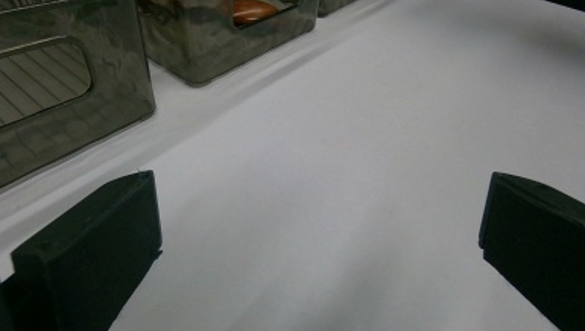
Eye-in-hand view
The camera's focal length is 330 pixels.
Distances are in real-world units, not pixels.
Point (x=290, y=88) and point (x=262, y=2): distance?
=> Looks like 0.112 m.
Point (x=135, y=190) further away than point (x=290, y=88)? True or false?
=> false
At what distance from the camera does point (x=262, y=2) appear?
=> Looks like 0.302 m.
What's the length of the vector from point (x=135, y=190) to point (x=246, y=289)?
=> It's about 0.086 m.
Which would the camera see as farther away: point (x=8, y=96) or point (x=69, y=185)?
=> Point (x=8, y=96) is deeper.
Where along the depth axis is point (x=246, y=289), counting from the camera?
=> Around 0.145 m.
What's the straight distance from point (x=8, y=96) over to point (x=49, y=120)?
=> Roughly 0.072 m.
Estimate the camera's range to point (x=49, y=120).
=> I'd estimate 0.158 m.
